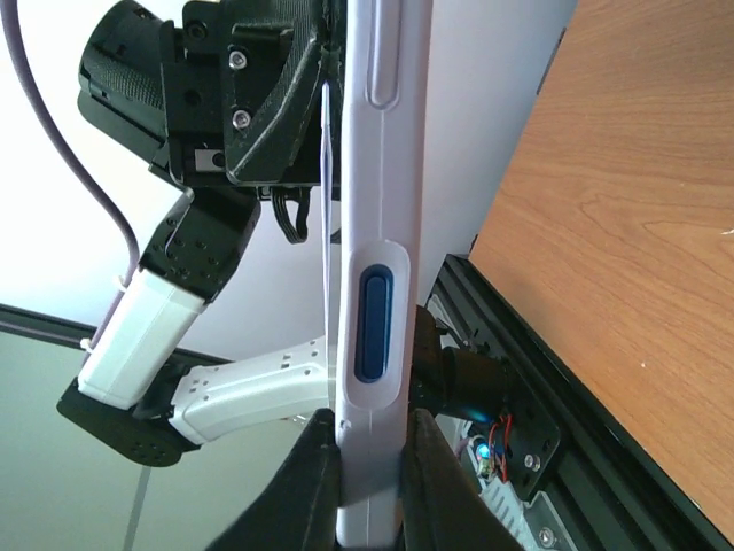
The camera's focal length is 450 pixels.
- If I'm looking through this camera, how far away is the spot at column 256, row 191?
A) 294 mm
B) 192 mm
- A)
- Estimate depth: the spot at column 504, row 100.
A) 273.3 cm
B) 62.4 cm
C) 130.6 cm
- B)
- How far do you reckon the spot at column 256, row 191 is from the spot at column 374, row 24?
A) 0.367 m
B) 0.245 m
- B)
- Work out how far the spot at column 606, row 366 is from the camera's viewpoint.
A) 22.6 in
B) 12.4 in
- B)
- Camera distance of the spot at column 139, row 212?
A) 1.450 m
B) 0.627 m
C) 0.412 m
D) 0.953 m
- B)
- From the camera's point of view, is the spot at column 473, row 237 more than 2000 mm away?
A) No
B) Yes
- A)
